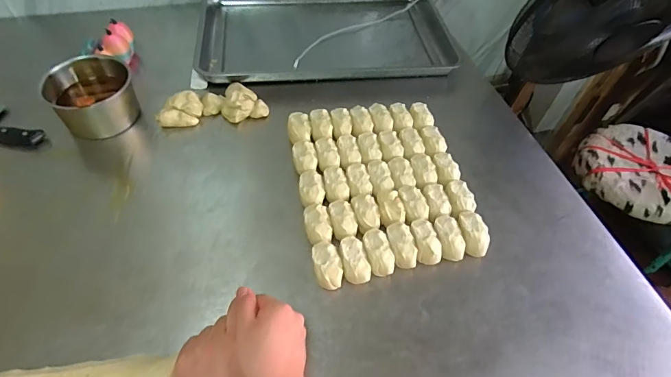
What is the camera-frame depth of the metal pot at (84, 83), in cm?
78.4
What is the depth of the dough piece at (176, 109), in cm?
81.3
